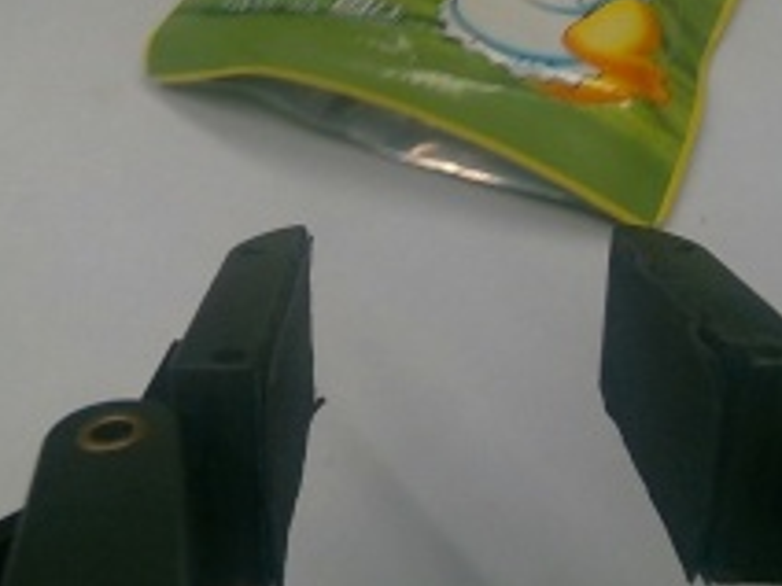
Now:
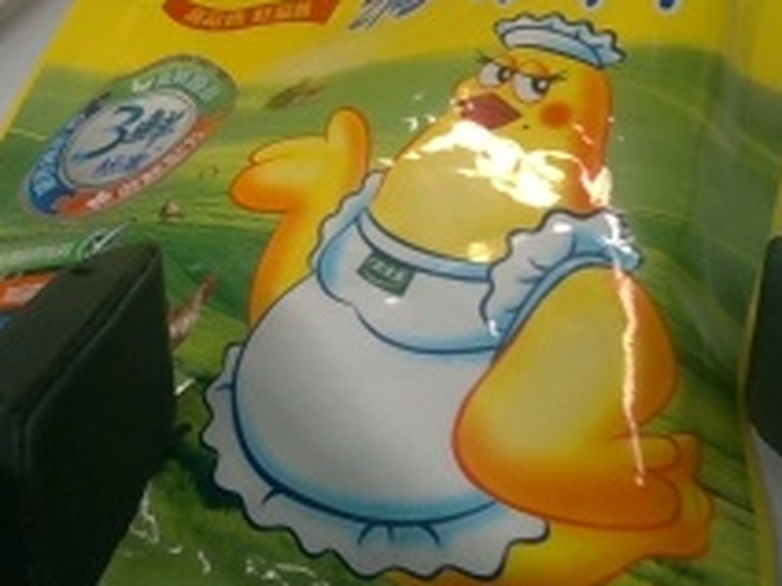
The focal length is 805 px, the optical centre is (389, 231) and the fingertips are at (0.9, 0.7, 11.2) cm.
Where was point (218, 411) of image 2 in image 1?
[445, 10]
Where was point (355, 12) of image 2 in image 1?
out of view
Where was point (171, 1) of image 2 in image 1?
out of view
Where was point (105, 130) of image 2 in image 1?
out of view
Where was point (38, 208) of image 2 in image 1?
out of view
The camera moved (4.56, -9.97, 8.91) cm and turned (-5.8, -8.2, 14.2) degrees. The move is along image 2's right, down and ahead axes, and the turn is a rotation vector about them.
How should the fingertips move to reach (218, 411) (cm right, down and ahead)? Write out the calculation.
Same point in image 1: (445, 10)
Lens distortion: small
With the camera's turn undone = (445, 10) rotated by (5.8, 8.2, -14.2) degrees = (496, -106)
Parallax in y = -106 - 411 = -517 px
Pixels from centre = -106 - 231 = -337 px
Depth = (focal length * move down - pixels from centre * move ahead) / parallax = (805 * (-9.97) - (-337) * 8.91) / (-517) = (-8025.85 - (-3002.67)) / (-517) = -5023.18 / (-517) = 9.7 cm
Right of the camera = (x - centre x) * depth / focal length = (218 - 389) * 9.7 / 805 = -2.1 cm
Down from the camera = (y - centre y) * depth / focal length = (411 - 231) * 9.7 / 805 = 2.2 cm
From the fingertips = (right, down, depth) - fingertips = (-2.1, 2.2, 9.7) - (0.9, 0.7, 11.2) = (-3.0, 1.5, -1.5) cm
Is that point where the fingertips would close? maybe
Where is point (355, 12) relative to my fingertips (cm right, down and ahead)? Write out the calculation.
Same point in image 1: out of view, so can't triangulate
Depth by eye ≈ 14.2 cm
Right of the camera = (x - centre x) * depth / focal length = (355 - 389) * 14.2 / 805 = -0.6 cm
Down from the camera = (y - centre y) * depth / focal length = (12 - 231) * 14.2 / 805 = -3.9 cm
From the fingertips = (right, down, depth) - fingertips = (-0.6, -3.9, 14.2) - (0.9, 0.7, 11.2) = (-1.5, -4.6, 3.0) cm
Is that point where the fingertips would close? no
